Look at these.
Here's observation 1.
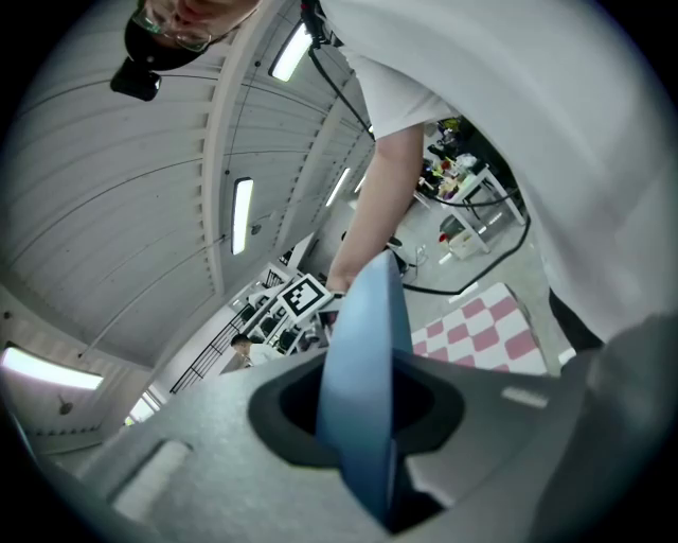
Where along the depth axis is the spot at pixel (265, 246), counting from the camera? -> 3.46 m
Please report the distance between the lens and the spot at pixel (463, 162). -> 1.24 m
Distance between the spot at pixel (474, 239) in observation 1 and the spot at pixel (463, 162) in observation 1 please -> 0.90 m
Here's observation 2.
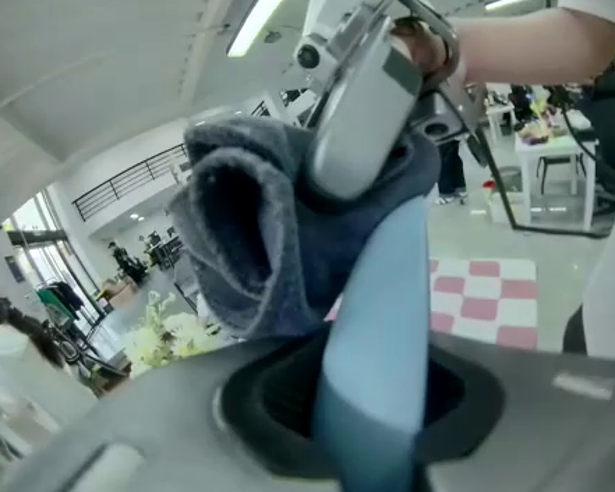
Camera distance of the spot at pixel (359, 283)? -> 0.08 m
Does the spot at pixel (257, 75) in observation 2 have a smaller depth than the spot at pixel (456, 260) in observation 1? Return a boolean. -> False
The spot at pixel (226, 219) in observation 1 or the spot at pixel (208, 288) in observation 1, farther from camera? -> The spot at pixel (208, 288) in observation 1
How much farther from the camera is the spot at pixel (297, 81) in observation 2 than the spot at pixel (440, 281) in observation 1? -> 1.22 m
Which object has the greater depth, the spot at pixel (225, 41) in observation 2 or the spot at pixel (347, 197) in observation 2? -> The spot at pixel (225, 41) in observation 2
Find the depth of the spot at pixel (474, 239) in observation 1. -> 1.63 m
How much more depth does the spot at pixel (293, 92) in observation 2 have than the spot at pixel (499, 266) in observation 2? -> 3.88 m
